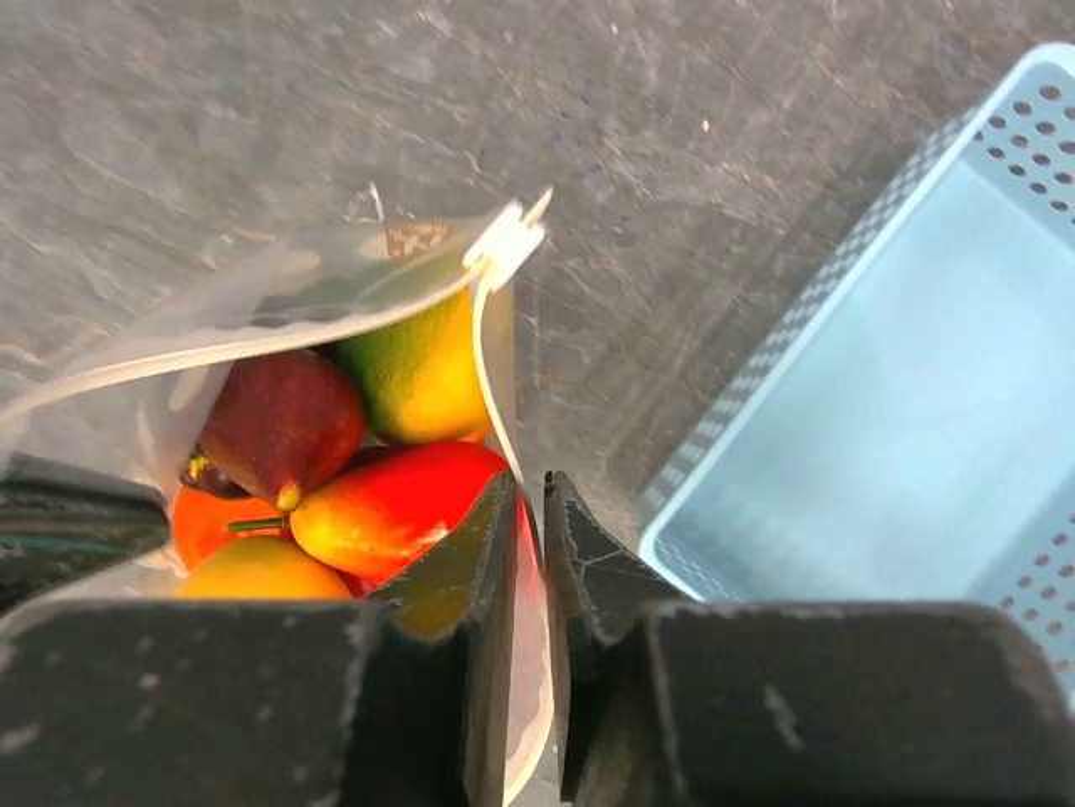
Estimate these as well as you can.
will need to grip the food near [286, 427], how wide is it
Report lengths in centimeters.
4.3 cm
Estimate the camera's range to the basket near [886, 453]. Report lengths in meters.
0.371 m
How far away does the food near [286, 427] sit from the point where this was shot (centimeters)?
19.6 cm
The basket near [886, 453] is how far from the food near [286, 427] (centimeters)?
32.6 cm
